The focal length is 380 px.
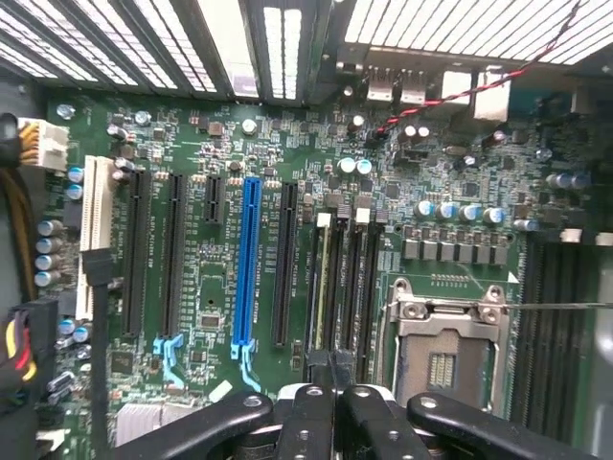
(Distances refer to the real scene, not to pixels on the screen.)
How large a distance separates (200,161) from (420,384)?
0.178 m

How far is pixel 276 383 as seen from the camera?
21.6 cm

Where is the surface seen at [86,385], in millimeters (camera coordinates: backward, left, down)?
(-212, 124, 86)

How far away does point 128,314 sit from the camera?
20.3 cm

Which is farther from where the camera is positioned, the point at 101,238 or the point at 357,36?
the point at 101,238

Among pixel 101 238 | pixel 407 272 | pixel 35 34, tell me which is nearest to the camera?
pixel 35 34

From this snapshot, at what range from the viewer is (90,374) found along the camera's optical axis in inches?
7.94

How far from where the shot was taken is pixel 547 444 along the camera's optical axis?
0.084 m

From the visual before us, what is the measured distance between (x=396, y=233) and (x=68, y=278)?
186 millimetres

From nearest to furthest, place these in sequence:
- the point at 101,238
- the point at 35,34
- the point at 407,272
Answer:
the point at 35,34 → the point at 101,238 → the point at 407,272

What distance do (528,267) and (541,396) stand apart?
7.7 cm

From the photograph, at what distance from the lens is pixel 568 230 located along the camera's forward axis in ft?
0.660

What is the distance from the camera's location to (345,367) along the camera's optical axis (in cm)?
13.6

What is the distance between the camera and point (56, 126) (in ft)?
0.636

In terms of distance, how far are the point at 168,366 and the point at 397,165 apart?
0.166m

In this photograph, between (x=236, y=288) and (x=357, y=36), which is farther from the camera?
(x=236, y=288)

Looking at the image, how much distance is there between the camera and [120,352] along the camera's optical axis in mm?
211

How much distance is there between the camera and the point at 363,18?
15.4cm

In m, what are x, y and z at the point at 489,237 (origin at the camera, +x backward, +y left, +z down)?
(-0.219, -0.107, 0.001)

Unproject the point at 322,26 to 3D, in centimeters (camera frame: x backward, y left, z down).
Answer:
(-12.5, -0.6, -7.0)

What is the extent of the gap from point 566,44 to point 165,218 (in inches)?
8.33

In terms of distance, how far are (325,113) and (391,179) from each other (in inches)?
2.08
